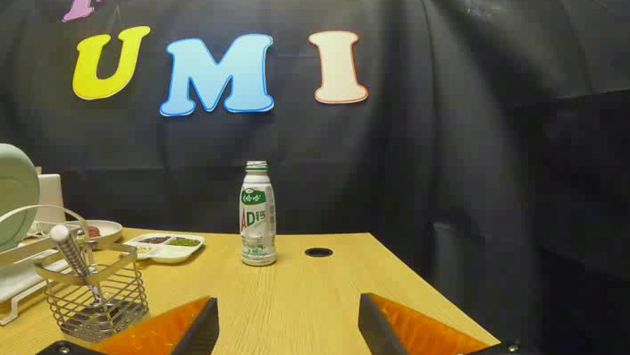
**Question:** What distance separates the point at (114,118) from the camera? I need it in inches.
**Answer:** Approximately 30 inches.

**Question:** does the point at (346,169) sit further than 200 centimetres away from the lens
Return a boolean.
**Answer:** False

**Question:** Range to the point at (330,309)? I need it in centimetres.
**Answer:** Estimated at 30 centimetres.

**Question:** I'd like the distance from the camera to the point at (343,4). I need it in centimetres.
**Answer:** I'd say 84 centimetres.

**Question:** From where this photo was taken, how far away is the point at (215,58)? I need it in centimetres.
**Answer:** I'd estimate 80 centimetres.

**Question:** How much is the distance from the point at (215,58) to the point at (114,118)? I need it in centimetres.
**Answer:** Best guess: 39 centimetres.

